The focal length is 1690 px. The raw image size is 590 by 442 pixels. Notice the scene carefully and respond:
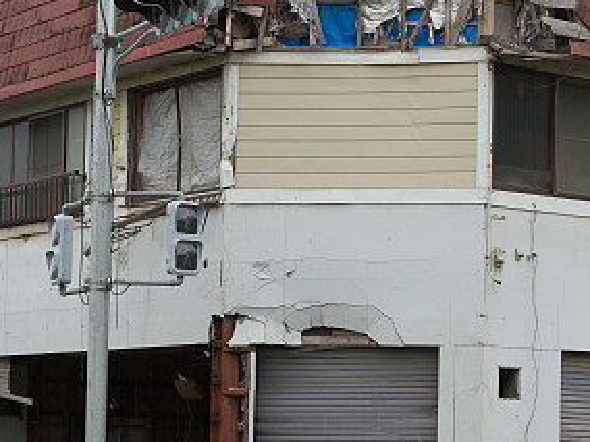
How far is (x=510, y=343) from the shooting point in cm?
1806

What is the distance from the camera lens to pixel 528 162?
1855 cm

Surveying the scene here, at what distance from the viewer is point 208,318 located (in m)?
18.7

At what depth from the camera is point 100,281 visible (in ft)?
55.9

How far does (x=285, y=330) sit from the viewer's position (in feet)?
59.6

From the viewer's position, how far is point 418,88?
59.5 feet

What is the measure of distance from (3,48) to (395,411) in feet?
24.5

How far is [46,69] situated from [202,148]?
2.78 m

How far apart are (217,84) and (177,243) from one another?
10.9 ft

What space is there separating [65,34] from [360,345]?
5651mm

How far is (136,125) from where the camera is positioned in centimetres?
2026

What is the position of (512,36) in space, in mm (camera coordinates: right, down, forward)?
(2341, -1995, 18095)

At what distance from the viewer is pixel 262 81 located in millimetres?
18440

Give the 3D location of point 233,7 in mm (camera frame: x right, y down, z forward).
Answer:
(-658, -2299, 18088)

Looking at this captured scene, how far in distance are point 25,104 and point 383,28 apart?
5.84 meters

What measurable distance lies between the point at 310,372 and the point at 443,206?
2299 mm

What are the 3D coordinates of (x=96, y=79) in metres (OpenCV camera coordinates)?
(-2.08, -1.49, 17.75)

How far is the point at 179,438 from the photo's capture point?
2571cm
